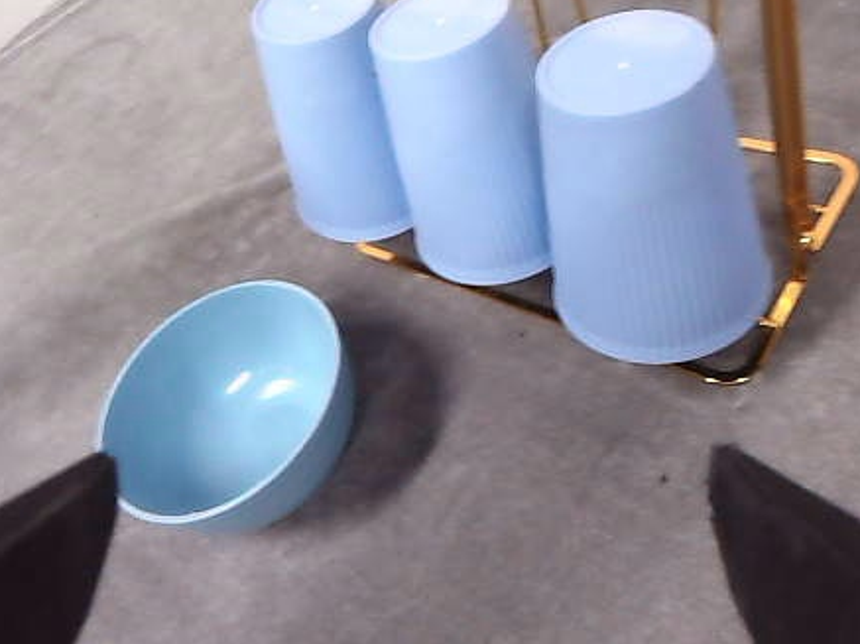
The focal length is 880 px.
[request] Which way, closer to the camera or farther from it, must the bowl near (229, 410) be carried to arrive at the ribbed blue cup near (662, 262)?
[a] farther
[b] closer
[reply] [b]
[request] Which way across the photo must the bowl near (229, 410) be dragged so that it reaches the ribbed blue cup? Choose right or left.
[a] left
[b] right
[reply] [b]
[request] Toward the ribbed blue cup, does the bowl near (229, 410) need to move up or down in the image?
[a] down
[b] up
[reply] [b]
